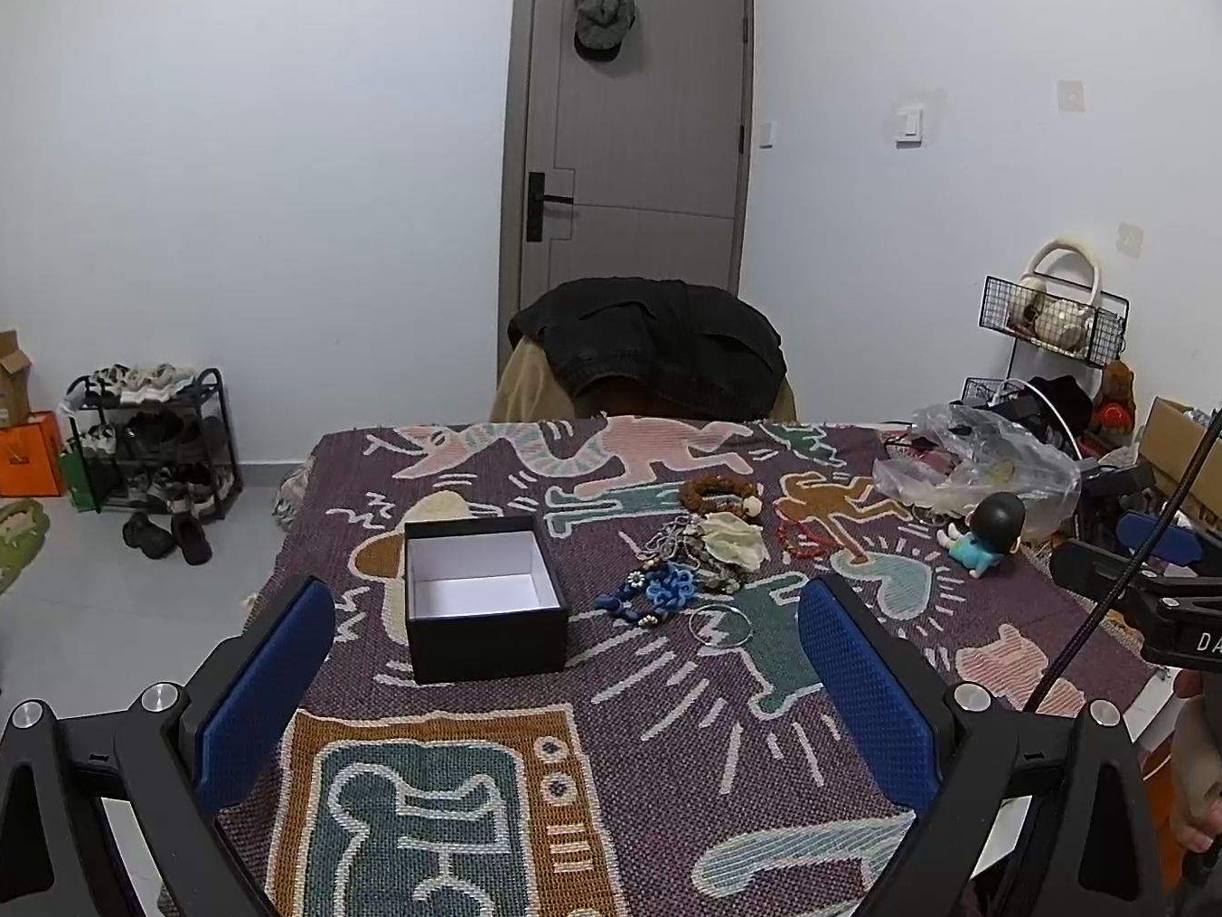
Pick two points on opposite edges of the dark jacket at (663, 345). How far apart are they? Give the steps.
Actual span ≈ 49.5 cm
Opposite edges: (510, 322), (784, 364)
Apparent span = √((784 - 510)² + (364 - 322)²) = 277 px
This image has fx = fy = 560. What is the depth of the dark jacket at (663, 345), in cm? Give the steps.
Depth = focal length × actual span / apparent span = 560 × 49.5 / 277 = 100.1 cm
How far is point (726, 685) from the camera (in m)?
0.345
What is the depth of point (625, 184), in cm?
179.8
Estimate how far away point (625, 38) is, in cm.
158.7
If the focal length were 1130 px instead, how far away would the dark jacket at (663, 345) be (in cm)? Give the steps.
Depth = focal length × actual span / apparent span = 1130 × 49.5 / 277 = 201.9 cm
